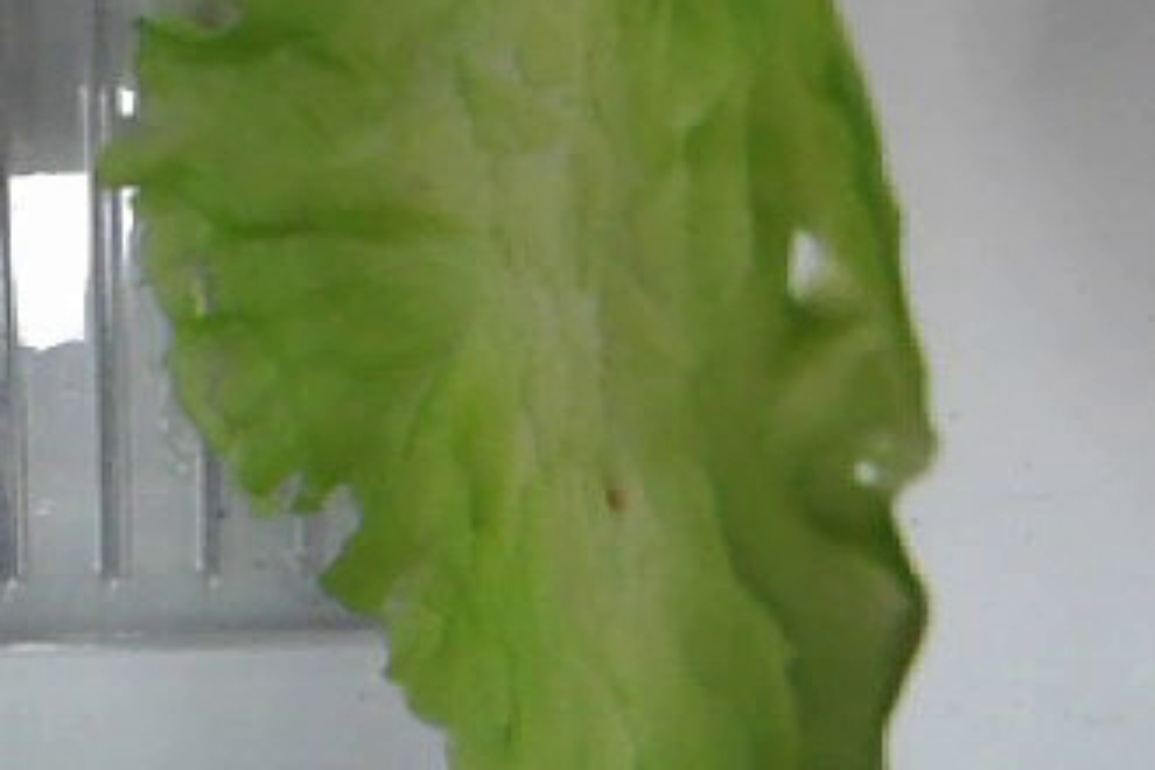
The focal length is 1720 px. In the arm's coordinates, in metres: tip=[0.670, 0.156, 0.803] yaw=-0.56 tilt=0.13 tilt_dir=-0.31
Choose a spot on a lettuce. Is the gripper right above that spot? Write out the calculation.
Lettuce: pixel (498, 159)
Where the gripper would land: (456, 309)
Offset right in the image ≈ 0.003 m
Offset up in the image ≈ 0.016 m
Image right, in the arm's axes = (cos(yaw), sin(yaw)) = (cos(-0.56), sin(-0.56)) = (0.847, -0.531)
Image up, in the arm's axes = (-sin(yaw), cos(yaw)) = (0.531, 0.847)
Move = offset right × image right + offset up × image up = 0.003 × (0.847, -0.531) + 0.016 × (0.531, 0.847) = (0.011, 0.012) m
New position = tip + move = (0.670, 0.156) + (0.011, 0.012) = (0.681, 0.168) m
Length of the move = √(0.011² + 0.012²) = 0.016 m
Lined up (within 0.02 m)? 0.016 < 0.02, so yes
